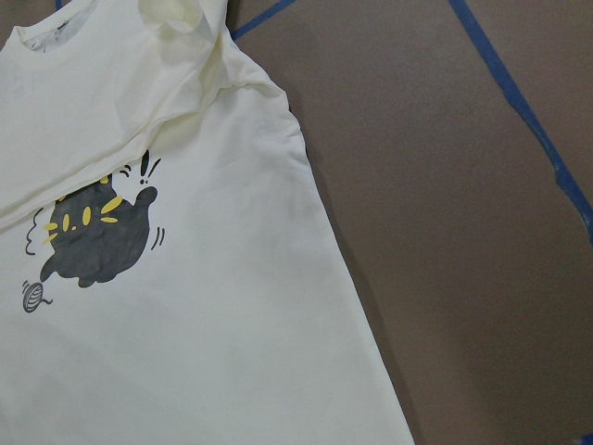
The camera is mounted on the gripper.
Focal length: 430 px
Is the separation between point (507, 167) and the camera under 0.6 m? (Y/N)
Y
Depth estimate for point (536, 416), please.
24.5 cm
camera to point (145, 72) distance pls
45.1 cm
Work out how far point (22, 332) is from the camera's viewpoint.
42.9 cm
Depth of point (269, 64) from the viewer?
38.9 cm
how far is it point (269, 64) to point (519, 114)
21.4 cm
